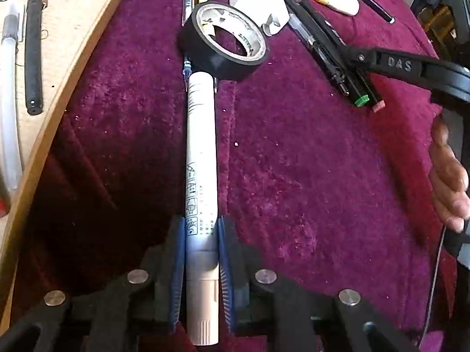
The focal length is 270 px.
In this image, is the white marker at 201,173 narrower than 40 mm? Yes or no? yes
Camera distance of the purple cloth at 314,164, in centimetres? Depth: 17.2 cm.
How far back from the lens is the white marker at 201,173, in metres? About 0.129 m.
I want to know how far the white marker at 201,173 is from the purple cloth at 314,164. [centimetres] approx 8.7 cm
